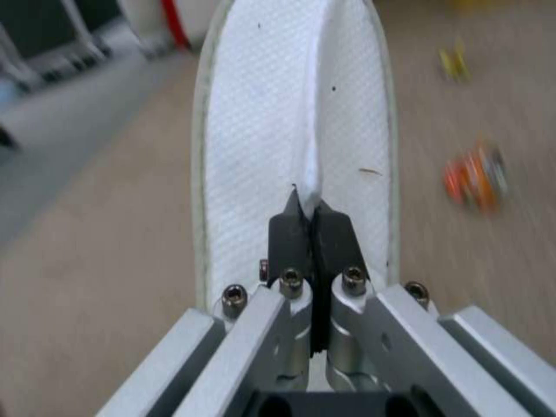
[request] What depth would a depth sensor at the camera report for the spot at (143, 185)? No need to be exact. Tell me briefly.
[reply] 0.83 m or so.
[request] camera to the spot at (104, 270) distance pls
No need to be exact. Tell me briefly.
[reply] Looks like 0.61 m.
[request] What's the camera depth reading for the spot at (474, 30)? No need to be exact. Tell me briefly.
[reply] I'd estimate 0.80 m.
